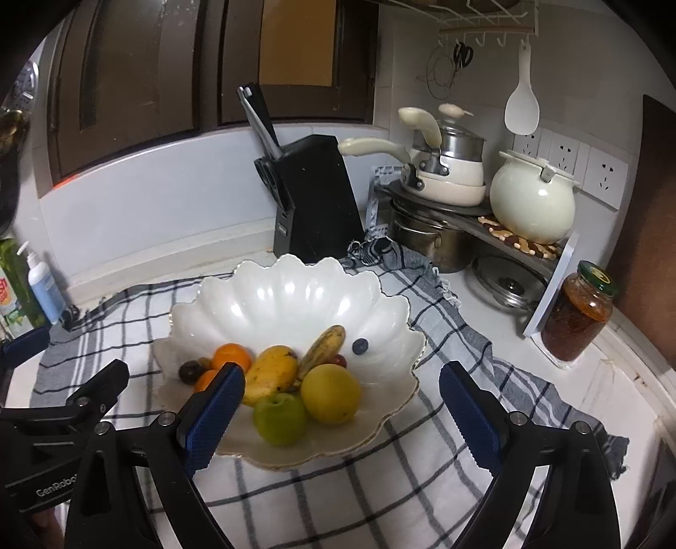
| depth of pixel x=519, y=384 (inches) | 10.1 |
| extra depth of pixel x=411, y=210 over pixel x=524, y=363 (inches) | 5.7 |
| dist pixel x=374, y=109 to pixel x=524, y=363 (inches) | 24.5 |
